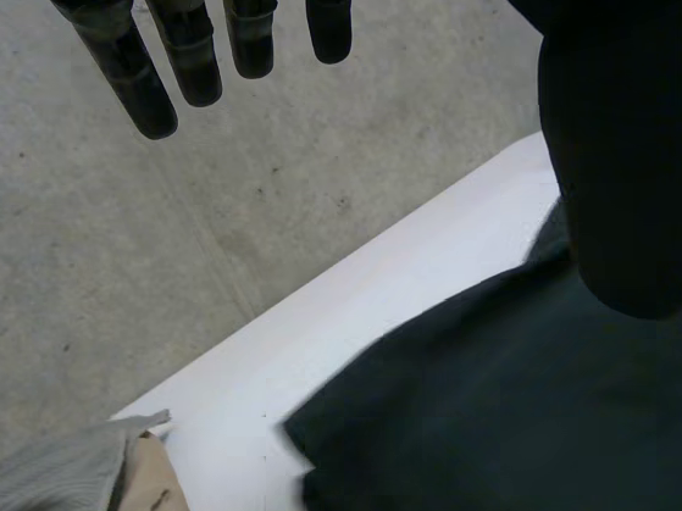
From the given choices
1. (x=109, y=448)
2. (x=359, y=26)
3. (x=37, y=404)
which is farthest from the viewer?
(x=359, y=26)

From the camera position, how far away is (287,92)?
70.8 centimetres

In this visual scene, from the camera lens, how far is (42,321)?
0.556 meters

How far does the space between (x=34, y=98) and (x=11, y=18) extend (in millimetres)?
91

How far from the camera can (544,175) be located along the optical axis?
0.631 m

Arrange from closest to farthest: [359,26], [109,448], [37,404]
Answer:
[109,448], [37,404], [359,26]

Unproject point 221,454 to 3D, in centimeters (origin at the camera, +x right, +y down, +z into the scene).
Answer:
(-9.1, 15.1, 36.6)

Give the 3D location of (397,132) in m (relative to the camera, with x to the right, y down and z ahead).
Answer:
(0.095, -0.208, 0.805)

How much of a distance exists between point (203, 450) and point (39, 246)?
1.110ft

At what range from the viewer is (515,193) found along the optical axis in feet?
2.034

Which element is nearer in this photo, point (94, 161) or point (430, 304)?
point (430, 304)

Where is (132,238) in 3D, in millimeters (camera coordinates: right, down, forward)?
(-263, -22, 604)

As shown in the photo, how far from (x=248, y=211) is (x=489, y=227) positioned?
0.331 meters

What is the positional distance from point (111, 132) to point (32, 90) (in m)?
0.092

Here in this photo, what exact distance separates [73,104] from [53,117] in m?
0.029

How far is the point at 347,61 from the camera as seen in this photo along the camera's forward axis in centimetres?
75.7

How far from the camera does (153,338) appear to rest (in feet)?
2.019

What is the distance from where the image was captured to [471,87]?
35.03 inches

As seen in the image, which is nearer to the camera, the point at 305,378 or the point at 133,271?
the point at 305,378

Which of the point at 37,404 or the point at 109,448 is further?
the point at 37,404

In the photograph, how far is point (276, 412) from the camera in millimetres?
386

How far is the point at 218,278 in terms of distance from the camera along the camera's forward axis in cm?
65.7

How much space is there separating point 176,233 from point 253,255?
0.358 ft
